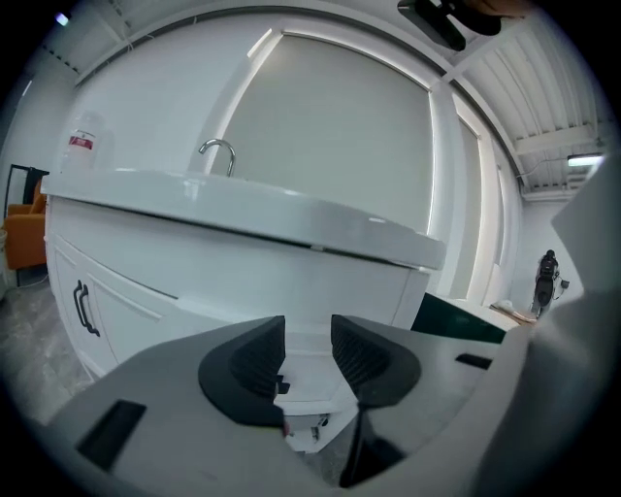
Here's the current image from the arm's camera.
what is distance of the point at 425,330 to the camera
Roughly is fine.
approximately 29 centimeters
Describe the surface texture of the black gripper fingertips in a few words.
Ridged with parallel grooves
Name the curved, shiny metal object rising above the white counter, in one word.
Faucet
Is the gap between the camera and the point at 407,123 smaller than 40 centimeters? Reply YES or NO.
NO
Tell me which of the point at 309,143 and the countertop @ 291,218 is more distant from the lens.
the point at 309,143
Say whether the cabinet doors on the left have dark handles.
Yes, the cabinet doors have dark handles.
